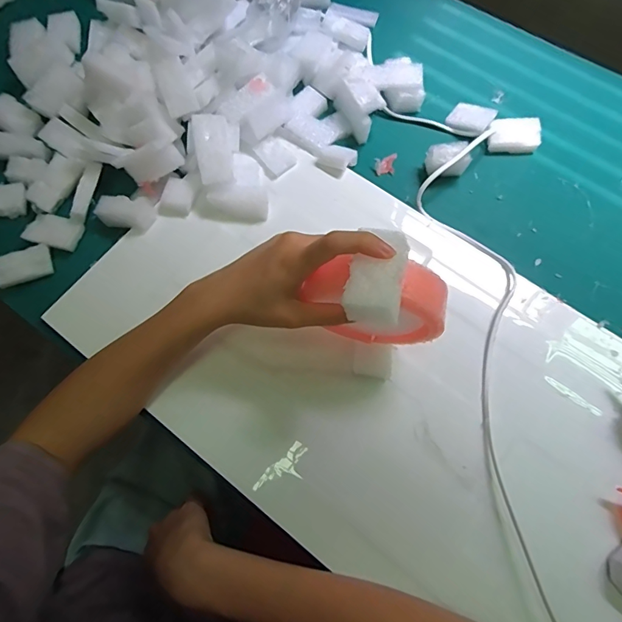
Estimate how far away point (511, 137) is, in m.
0.45
